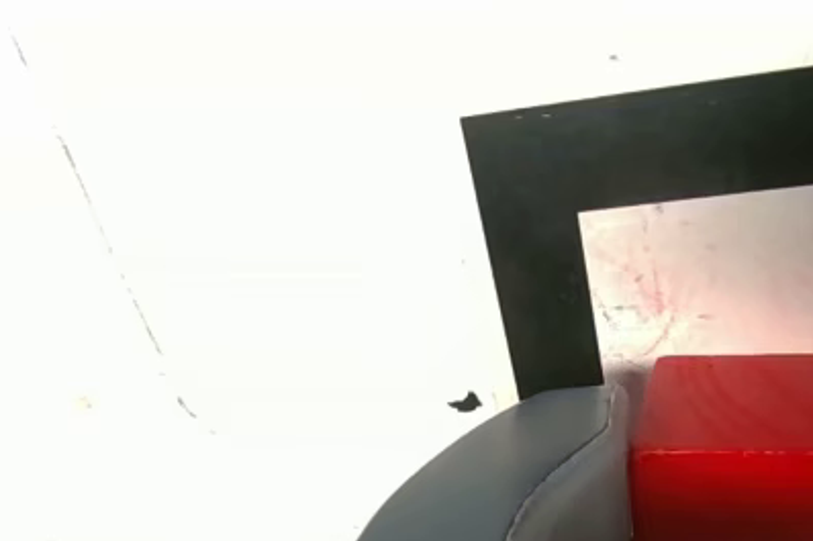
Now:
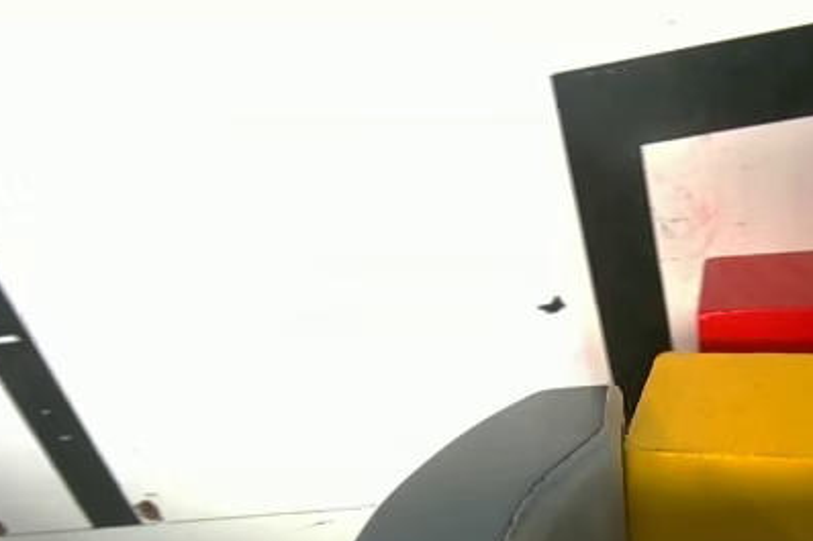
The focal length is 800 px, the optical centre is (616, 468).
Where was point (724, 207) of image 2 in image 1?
[682, 295]
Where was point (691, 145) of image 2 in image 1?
[642, 216]
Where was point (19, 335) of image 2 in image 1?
out of view
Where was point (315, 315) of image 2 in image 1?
[178, 398]
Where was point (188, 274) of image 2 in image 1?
[22, 340]
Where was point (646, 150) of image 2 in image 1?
[584, 218]
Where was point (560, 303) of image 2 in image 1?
[475, 400]
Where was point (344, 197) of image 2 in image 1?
[206, 258]
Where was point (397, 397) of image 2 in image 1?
[280, 499]
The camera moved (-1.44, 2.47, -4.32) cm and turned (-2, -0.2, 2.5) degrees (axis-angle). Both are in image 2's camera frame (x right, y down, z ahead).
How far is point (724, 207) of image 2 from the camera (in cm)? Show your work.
In image 1: (682, 295)
Lens distortion: small
With the camera's turn undone = (682, 295) rotated by (2, 0.2, -2.5) degrees = (677, 263)
Shift in y = 263 - 207 = 56 px
Pixels from centre = 263 - 468 = -205 px
Depth = (focal length * move down - pixels from centre * move ahead) / shift = (800 * 2.47 - (-205) * (-4.32)) / 56 = (1976 - 885.6) / 56 = 1090.4 / 56 = 19.5 cm
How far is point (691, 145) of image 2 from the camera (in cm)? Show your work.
In image 1: (642, 216)
Lens distortion: small
With the camera's turn undone = (642, 216) rotated by (2, 0.2, -2.5) degrees = (633, 184)
Shift in x = 633 - 691 = -58 px
Pixels from centre = 633 - 616 = 17 px
Depth = (focal length * move right - pixels from centre * move ahead) / shift = (800 * (-1.44) - 17 * (-4.32)) / (-58) = (-1152 - (-73.44)) / (-58) = -1078.56 / (-58) = 18.6 cm
